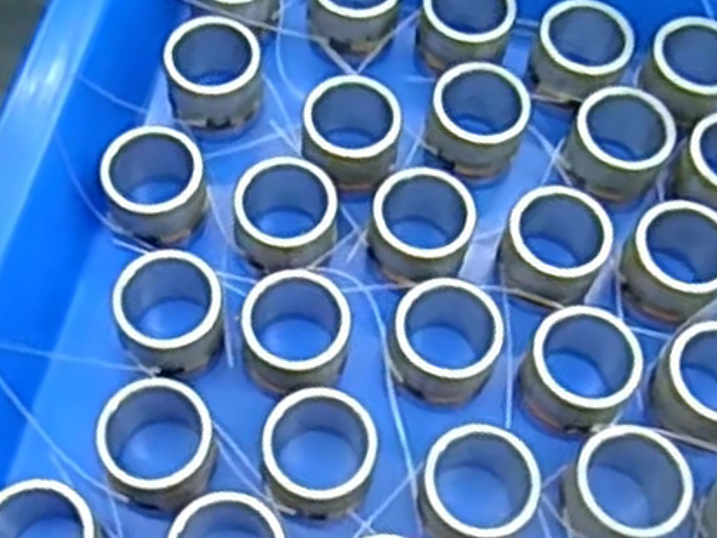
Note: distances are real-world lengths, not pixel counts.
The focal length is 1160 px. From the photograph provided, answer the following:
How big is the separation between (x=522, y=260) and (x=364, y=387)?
0.049 m

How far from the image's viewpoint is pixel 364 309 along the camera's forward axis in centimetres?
28.6

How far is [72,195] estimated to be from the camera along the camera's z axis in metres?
0.280

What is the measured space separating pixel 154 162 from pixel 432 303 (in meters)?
0.079

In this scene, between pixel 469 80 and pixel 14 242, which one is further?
pixel 469 80

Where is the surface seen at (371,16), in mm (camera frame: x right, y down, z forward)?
(3, -68, 309)

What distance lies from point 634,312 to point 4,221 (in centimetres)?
15.2

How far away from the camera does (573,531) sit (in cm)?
26.1

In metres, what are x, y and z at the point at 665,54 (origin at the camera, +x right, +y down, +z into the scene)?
(0.081, -0.057, 0.308)

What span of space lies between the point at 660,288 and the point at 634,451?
0.040 metres

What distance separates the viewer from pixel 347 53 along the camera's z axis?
0.317m

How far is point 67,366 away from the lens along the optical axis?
28.2cm

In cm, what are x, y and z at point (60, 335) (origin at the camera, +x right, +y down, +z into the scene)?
(-7.2, 1.6, 28.0)

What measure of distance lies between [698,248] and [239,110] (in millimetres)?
123

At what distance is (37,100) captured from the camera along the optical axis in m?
0.271

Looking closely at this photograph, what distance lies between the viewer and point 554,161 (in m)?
0.306

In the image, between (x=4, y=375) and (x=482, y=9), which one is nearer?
(x=4, y=375)

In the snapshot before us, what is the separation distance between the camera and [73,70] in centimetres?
27.7

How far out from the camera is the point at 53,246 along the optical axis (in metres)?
0.274

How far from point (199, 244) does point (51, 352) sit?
0.046 metres
